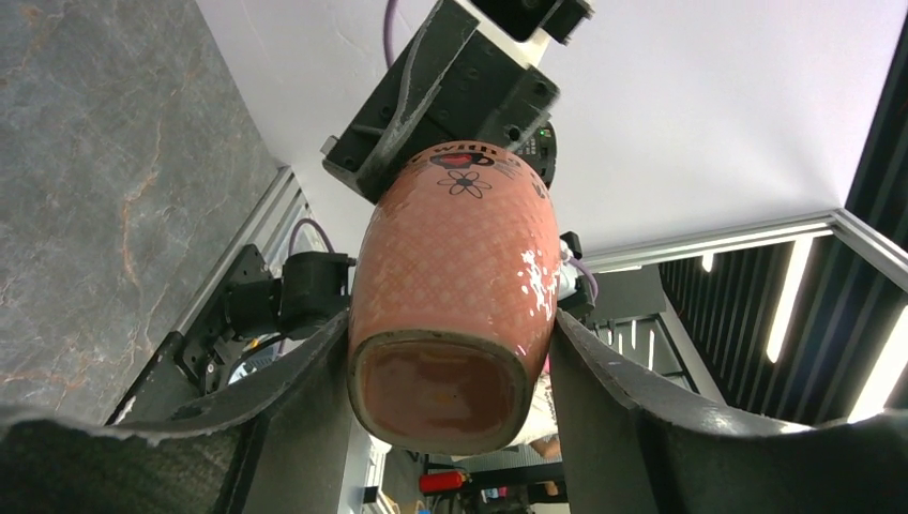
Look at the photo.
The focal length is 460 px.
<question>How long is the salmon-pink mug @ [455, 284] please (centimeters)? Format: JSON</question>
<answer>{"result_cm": 9.6}</answer>
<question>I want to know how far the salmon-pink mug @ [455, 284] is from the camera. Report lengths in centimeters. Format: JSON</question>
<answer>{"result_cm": 11.2}</answer>
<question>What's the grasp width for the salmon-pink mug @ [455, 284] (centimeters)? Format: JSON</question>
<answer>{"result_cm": 5.4}</answer>
